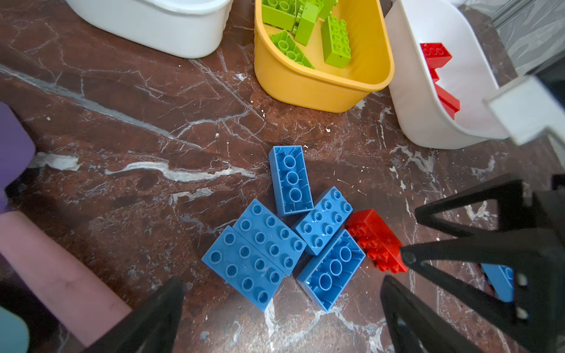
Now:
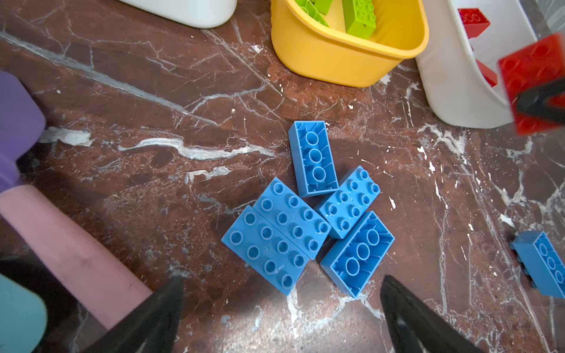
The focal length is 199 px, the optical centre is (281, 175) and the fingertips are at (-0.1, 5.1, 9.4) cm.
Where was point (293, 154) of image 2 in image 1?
[273, 175]
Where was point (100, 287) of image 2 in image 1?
[83, 308]
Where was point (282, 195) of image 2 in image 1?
[260, 215]
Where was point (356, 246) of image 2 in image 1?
[329, 262]
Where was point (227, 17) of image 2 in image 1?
[213, 49]
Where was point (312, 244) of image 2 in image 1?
[288, 261]
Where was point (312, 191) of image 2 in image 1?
[289, 211]
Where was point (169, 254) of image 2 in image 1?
[151, 273]
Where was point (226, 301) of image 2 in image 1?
[205, 318]
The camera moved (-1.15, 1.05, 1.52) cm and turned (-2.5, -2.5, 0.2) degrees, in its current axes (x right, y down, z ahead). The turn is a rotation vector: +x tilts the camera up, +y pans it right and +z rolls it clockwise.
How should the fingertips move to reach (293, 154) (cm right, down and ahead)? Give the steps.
Match in image 1: (273, 175)
Lens distortion: small, but non-square pixels can throw off triangulation
Depth by eye ≈ 18.8 cm
Right of the camera = (x − centre x) × depth ÷ focal length = (293 − 281) × 18.8 ÷ 199 = 1.1 cm
Down from the camera = (y − centre y) × depth ÷ focal length = (154 − 175) × 18.8 ÷ 199 = -2.0 cm
Offset = (right, down, depth) − fingertips = (1.1, -2.0, 18.8) − (-0.1, 5.1, 9.4) = (1.2, -7.1, 9.4) cm
Between the fingers? no
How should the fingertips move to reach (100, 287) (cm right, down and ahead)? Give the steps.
Match in image 1: (83, 308)
Lens distortion: small
Corrected for the turn = (83, 308) rotated by (2.5, 2.5, -0.2) degrees = (105, 291)
Shift in x = 105 − 100 = 5 px, too small to triangulate
Depth by eye ≈ 11.3 cm
Right of the camera ≈ -10.4 cm
Down from the camera ≈ 6.0 cm
Offset = (right, down, depth) − fingertips = (-10.4, 6.0, 11.3) − (-0.1, 5.1, 9.4) = (-10.3, 0.9, 1.9) cm
Between the fingers? no
